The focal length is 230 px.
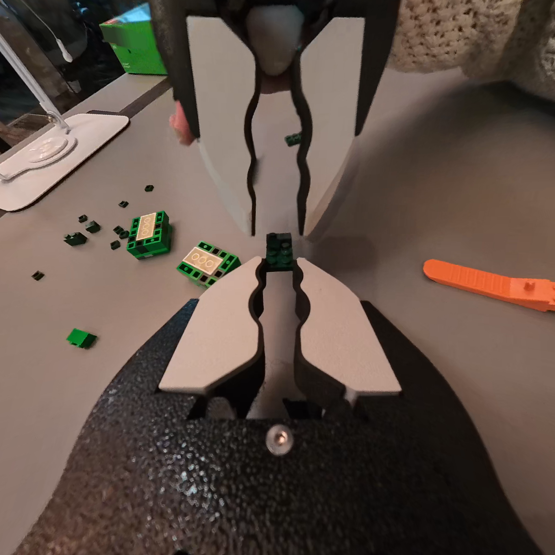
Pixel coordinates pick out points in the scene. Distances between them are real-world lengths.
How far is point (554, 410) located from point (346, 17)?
0.672 feet

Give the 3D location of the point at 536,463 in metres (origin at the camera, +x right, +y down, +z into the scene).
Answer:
(0.121, 0.087, 0.109)

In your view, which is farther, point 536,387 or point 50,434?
point 50,434

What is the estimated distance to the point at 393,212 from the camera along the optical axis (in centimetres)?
19.9

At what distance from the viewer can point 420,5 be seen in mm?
167

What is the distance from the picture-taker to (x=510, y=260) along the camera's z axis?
0.160 meters

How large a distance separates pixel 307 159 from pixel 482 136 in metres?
0.228

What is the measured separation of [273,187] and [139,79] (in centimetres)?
49.7

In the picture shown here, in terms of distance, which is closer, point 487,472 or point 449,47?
point 487,472

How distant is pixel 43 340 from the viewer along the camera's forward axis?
191mm

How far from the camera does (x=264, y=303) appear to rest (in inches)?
6.91

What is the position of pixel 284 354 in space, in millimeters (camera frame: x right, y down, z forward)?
(5, 51, 154)

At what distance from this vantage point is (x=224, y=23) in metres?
0.091

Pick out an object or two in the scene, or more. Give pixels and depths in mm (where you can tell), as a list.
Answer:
- knitted cream fabric [450,33]: 183 mm
- grey table [420,195]: 203 mm
- green box [132,48]
- single bright green brick [81,338]: 177 mm
- orange brick separator [489,284]: 149 mm

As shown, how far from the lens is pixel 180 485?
0.141 feet

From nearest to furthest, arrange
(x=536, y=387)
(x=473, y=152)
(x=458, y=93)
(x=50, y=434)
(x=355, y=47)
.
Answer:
1. (x=355, y=47)
2. (x=536, y=387)
3. (x=50, y=434)
4. (x=473, y=152)
5. (x=458, y=93)

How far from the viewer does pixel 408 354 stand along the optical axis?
7.3cm

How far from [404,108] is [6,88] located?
4.480 meters
